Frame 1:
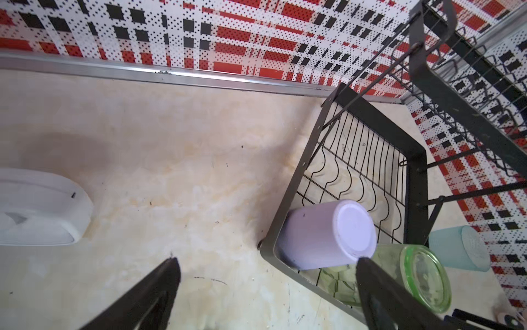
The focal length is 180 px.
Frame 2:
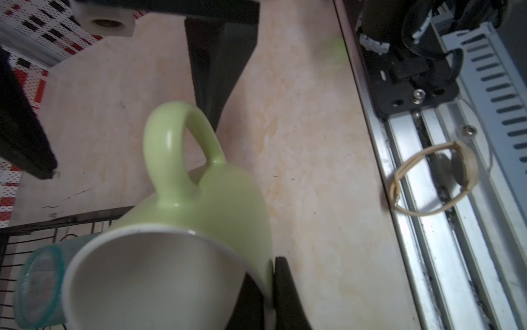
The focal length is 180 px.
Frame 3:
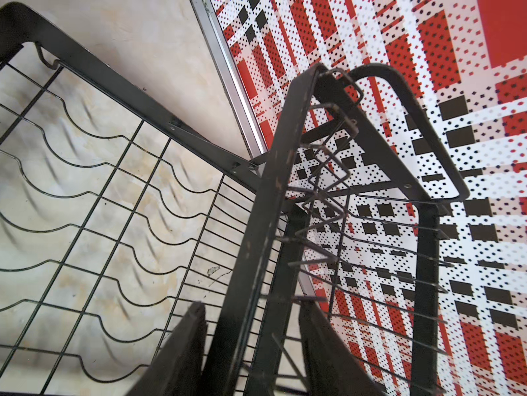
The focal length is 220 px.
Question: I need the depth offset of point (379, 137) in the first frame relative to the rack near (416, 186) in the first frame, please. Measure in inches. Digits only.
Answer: 3.8

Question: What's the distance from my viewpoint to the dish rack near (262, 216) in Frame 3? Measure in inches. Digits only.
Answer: 3.6

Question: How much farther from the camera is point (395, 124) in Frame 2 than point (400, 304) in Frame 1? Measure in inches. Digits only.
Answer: 5.1

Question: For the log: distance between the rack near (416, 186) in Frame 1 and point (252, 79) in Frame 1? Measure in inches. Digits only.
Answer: 18.2

